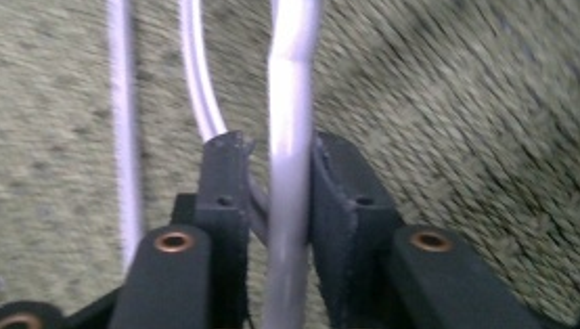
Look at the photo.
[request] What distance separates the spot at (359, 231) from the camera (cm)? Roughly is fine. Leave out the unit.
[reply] 8
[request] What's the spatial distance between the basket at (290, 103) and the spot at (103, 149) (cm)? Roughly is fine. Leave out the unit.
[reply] 11
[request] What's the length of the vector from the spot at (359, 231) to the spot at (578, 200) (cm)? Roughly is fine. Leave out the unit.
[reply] 11
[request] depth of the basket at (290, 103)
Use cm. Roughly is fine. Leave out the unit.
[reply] 9
